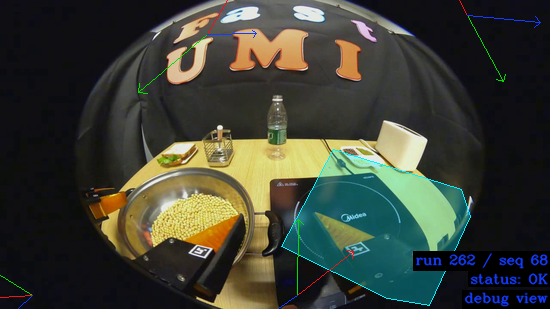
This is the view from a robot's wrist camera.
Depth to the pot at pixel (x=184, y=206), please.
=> About 23.7 centimeters
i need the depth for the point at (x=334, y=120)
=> About 67.5 centimeters
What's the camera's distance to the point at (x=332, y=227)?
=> About 11.0 centimeters
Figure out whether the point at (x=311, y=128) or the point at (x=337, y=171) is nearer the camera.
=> The point at (x=337, y=171)
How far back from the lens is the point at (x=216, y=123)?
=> About 62.8 centimeters
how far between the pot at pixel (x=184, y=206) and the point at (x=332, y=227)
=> About 29.0 centimeters
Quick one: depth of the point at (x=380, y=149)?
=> About 48.5 centimeters
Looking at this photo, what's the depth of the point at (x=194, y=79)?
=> About 47.9 centimeters
